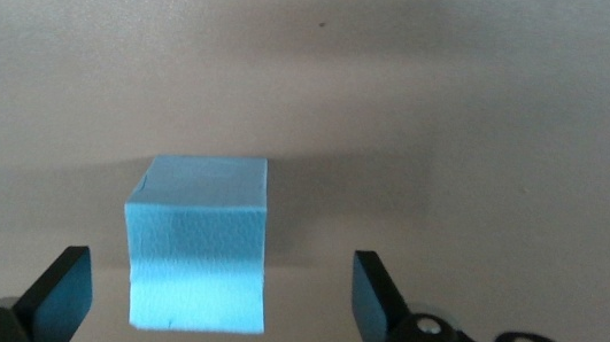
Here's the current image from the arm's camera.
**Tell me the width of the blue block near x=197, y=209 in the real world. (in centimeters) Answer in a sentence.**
In reality, the blue block near x=197, y=209 is 5.4 centimeters wide.

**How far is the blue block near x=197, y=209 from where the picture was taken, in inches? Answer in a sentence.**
From the lens, the blue block near x=197, y=209 is about 6.9 inches away.

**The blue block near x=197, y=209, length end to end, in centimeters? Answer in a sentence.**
The estimate for the length of the blue block near x=197, y=209 is 7.9 centimeters.

